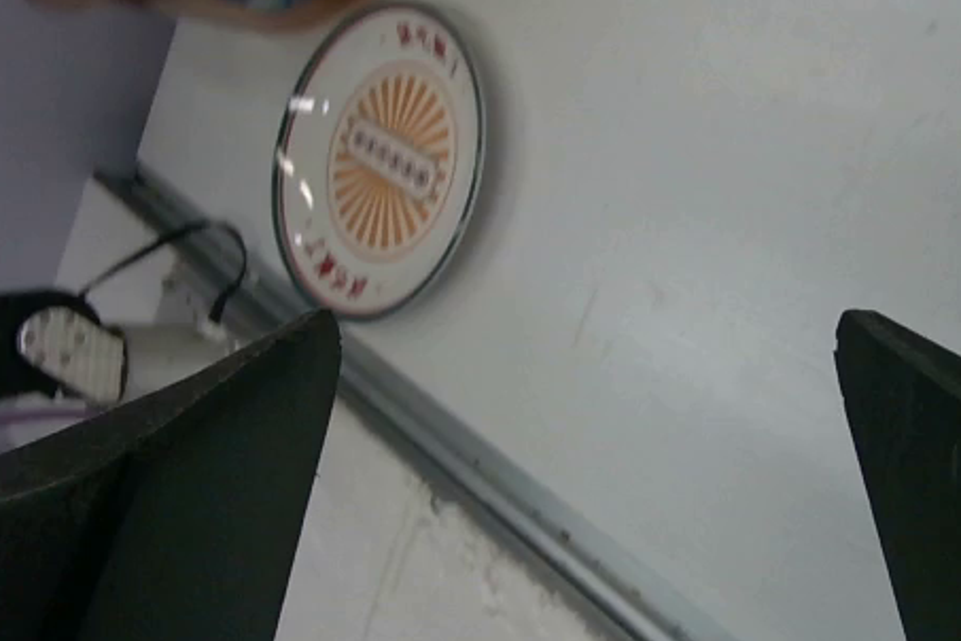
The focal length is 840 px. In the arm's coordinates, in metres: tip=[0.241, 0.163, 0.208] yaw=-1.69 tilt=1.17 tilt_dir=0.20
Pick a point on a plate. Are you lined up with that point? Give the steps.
Plate: at (378, 164)
Going straight down, the gripper lands at: (927, 358)
Error right in the image ~ -0.320 m
Error up in the image ~ 0.131 m
Image right, in the arm's axes = (cos(yaw), sin(yaw)) = (cos(-1.69), sin(-1.69)) = (-0.119, -0.993)
Image up, in the arm's axes = (-sin(yaw), cos(yaw)) = (0.993, -0.119)
Move = error right * image right + error up * image up = -0.320 * (-0.119, -0.993) + 0.131 * (0.993, -0.119) = (0.168, 0.302) m
Target = tip + move = (0.241, 0.163) + (0.168, 0.302) = (0.409, 0.465) m
Length of the move = sqrt(0.168**2 + 0.302**2) = 0.346 m
Lined up (within 0.02 m)? 0.346 >= 0.02, so no
